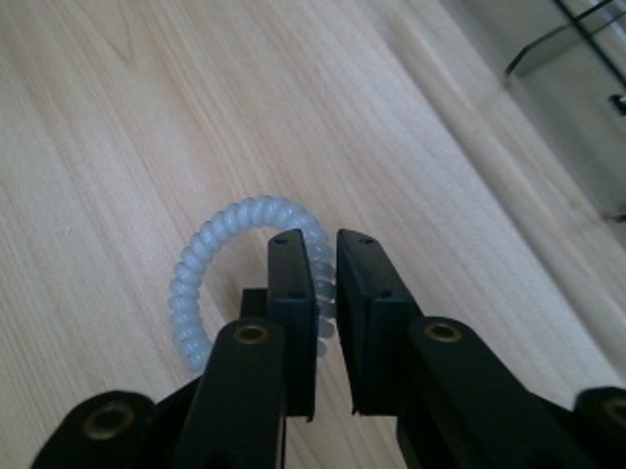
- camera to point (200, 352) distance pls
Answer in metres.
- I'd say 0.103 m.
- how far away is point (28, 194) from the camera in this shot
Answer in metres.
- Roughly 0.155 m.
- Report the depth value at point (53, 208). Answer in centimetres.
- 15.4 cm, roughly.
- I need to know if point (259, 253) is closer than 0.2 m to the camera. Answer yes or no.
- Yes
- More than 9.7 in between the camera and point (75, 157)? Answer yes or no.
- No
